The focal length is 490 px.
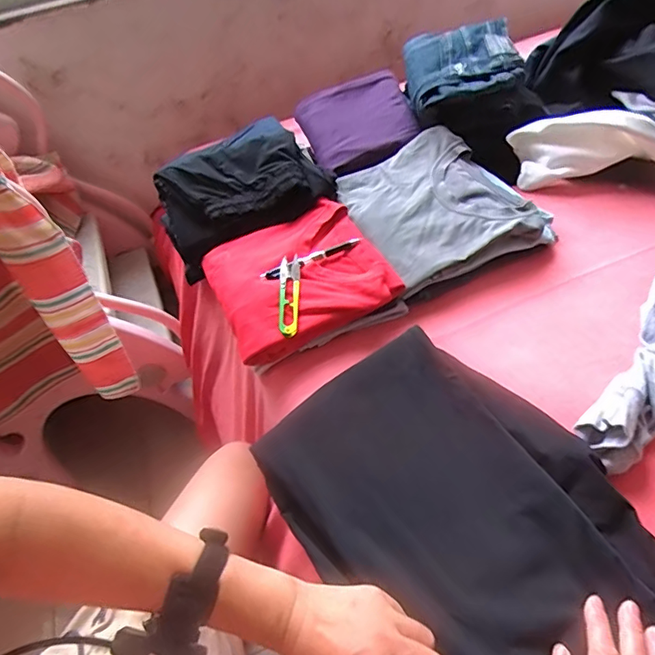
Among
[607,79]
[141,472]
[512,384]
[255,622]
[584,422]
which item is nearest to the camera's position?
[255,622]

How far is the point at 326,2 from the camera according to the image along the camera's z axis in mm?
1087

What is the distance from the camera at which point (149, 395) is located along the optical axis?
103.6 cm

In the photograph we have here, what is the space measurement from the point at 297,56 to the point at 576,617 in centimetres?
118.8

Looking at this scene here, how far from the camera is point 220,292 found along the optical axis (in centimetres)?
66.6

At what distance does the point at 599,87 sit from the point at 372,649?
38.23 inches

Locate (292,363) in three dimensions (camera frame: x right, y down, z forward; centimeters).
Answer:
(-4.5, 4.7, 64.1)

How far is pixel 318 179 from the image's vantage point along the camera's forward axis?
0.754 metres

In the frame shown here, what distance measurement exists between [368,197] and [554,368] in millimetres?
362

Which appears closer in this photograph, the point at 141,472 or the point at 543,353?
the point at 543,353

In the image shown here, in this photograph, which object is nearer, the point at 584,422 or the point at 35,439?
the point at 584,422

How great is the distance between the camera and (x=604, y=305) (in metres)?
0.629

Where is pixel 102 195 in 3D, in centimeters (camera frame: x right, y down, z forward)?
(-50.2, -29.4, 110.3)

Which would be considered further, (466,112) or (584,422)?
(466,112)

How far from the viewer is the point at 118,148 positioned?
1106 millimetres

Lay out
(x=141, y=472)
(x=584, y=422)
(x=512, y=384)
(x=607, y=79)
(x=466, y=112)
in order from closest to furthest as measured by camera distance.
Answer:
(x=584, y=422), (x=512, y=384), (x=466, y=112), (x=607, y=79), (x=141, y=472)

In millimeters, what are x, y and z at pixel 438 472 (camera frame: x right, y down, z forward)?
(108, 141, 478)

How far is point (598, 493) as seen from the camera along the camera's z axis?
45.9 cm

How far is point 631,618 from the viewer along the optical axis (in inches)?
15.82

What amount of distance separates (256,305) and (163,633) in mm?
367

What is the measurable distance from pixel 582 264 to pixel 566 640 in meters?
0.474

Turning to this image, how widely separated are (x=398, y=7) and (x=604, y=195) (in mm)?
715

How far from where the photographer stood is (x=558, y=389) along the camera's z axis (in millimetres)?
555
